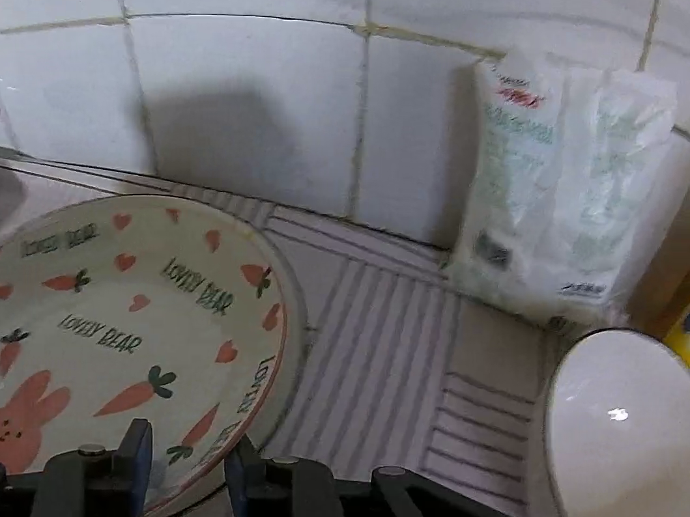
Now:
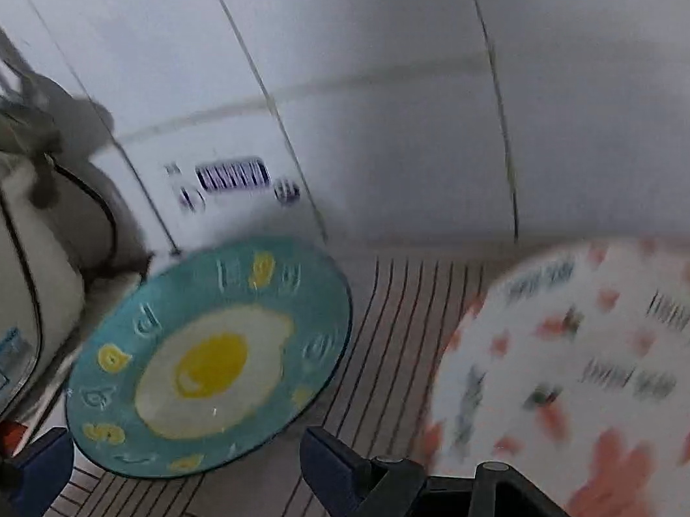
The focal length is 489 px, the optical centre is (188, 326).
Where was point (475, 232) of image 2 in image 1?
[122, 164]
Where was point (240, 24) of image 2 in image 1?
out of view
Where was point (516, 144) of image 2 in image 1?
[149, 94]
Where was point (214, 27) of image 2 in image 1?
out of view
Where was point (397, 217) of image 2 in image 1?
[63, 141]
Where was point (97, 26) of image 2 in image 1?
out of view
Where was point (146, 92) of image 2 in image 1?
out of view
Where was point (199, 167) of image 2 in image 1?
out of view
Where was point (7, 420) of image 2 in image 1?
out of view
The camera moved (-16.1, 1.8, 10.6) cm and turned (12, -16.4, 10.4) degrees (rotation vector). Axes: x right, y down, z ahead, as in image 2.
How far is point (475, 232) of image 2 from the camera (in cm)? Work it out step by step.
Match in image 1: (122, 164)
Lens distortion: too large to triangulate
Estimated depth: about 29.8 cm
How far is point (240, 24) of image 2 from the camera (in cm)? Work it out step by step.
Match in image 1: out of view, so can't triangulate
Estimated depth: about 27.3 cm
